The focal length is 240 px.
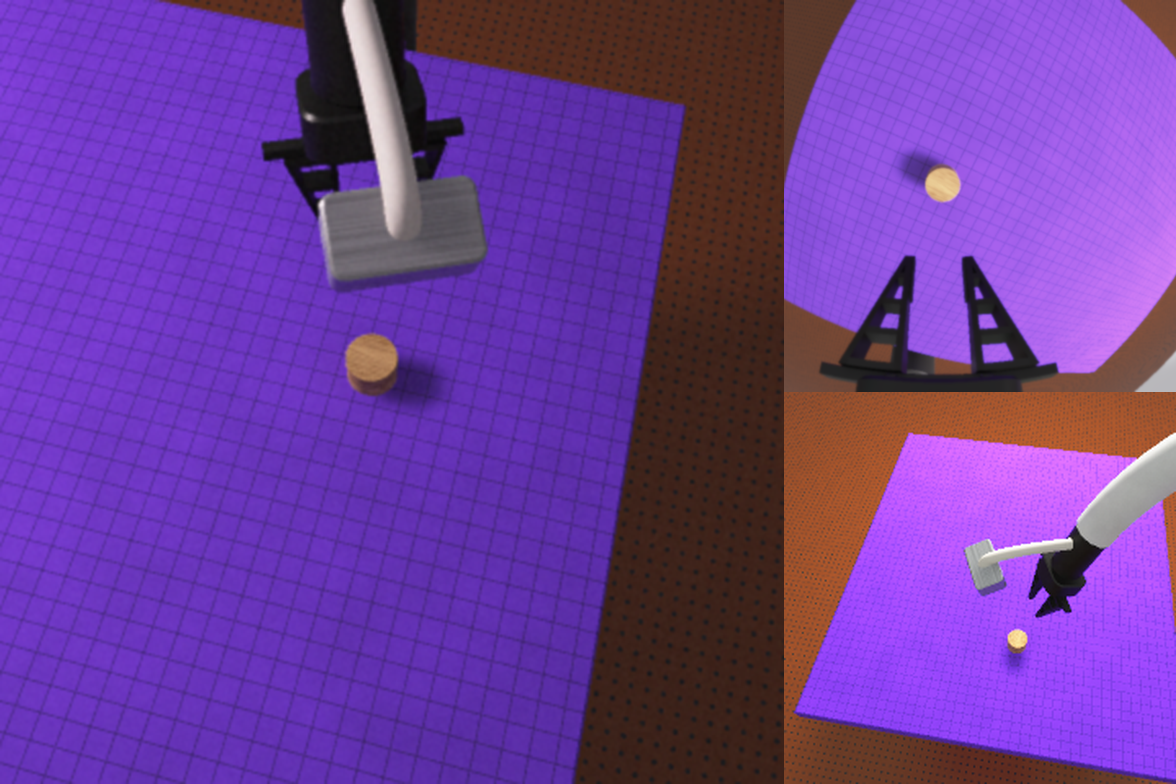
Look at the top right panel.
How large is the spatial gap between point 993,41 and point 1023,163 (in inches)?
5.77

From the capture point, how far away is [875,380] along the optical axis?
5.8 centimetres

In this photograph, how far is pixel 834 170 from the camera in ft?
0.801

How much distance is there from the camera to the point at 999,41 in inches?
9.28

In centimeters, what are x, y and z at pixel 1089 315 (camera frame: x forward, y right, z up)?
(38.7, 21.0, -21.8)

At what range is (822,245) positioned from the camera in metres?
0.267

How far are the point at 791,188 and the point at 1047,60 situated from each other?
352mm

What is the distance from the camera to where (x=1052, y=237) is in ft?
1.044

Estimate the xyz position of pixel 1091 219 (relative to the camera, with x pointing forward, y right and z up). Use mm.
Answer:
(322, 160, -33)

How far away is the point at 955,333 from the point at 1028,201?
0.777ft

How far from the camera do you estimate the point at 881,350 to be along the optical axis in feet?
4.472

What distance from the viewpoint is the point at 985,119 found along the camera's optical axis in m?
0.259

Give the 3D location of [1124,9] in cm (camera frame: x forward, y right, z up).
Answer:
(24.1, 22.4, 26.9)

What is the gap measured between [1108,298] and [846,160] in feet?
1.559

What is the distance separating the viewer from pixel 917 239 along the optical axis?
28.6 centimetres

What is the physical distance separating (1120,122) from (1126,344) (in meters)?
2.643

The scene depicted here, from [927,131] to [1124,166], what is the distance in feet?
0.893

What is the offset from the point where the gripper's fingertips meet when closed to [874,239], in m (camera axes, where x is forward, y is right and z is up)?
(0.140, -0.105, -0.018)

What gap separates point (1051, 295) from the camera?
0.351m
